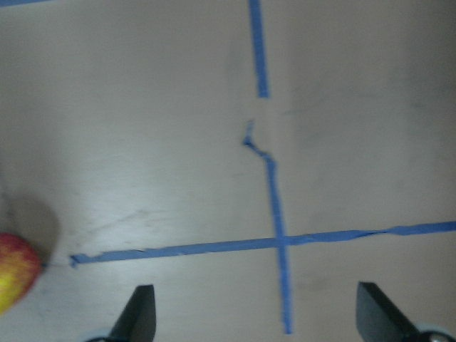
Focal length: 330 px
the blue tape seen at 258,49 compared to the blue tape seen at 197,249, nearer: The blue tape seen at 258,49.
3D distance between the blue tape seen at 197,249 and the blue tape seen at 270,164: 10.8cm.
